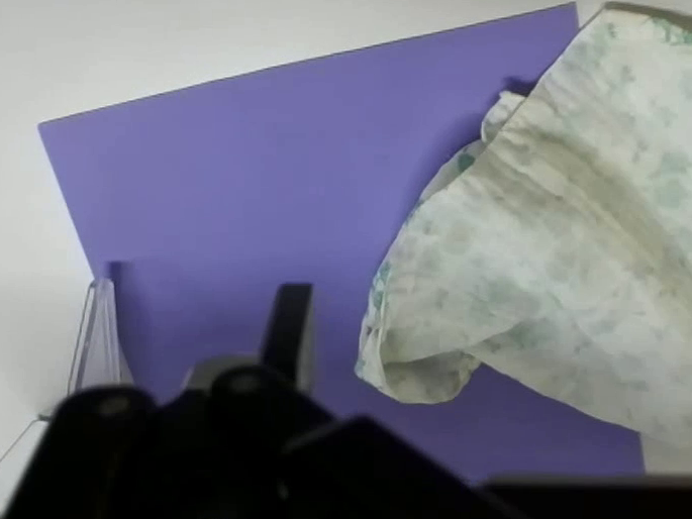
What's the distance to the screen at (97, 338) from the camera position in inches? Tell me briefly.
Looks like 15.2in.

Measure how far the screen at (97, 338) and the purple sheet at (212, 166) are from each other. Answer in inches. Tell me briefly.
Best guess: 4.3in.

distance pixel (602, 432) and pixel (541, 148)
Answer in inches. Tell me briefly.
Approximately 6.6in.

Range to the purple sheet at (212, 166) in inches? Tell me briefly.
Around 14.2in.

How much distance separates the camera from pixel (541, 148) in inches? Tell me briefly.
Roughly 12.3in from the viewpoint.

Estimate the camera's range to pixel (691, 41). Answer in inches. Tell me briefly.
That's 11.6in.

Distance of pixel (617, 195) from the lens in inches? Tell me briefly.
Approximately 12.5in.

How much more remote from the camera is pixel (491, 456) than pixel (519, 207) in inches? Tell me briefly.
That's about 4.2in.

